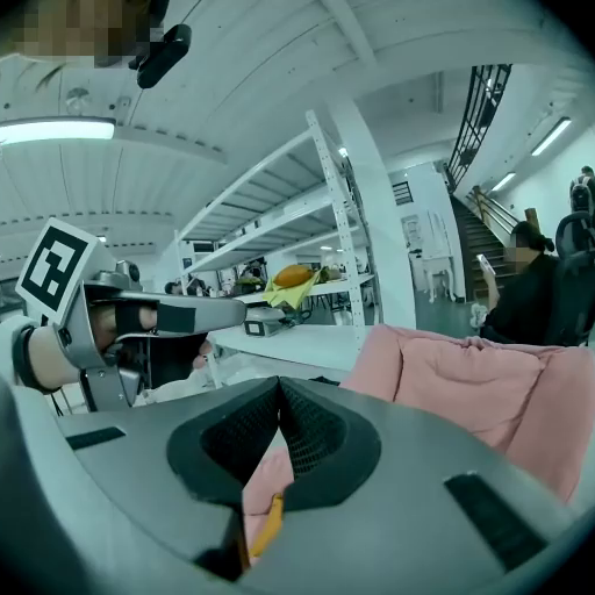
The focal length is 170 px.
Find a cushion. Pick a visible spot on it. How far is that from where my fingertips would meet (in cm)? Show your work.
Where the fingertips would meet: pixel (272, 374), depth ≈ 10.7 cm
Cushion: pixel (293, 276), depth ≈ 93.1 cm
Forward = object depth - fingertip depth = 93.1 - 10.7 = 82.4 cm
Right of the fingertips ≈ 6.1 cm
Down from the fingertips ≈ -14.0 cm
Total distance = sqrt(forward^2 + right^2 + down^2) = sqrt(82.4^2 + 6.1^2 + (-14.0)^2) = 83.8 cm
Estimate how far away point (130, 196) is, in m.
1.98
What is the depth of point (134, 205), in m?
2.21
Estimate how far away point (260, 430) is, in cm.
7.9
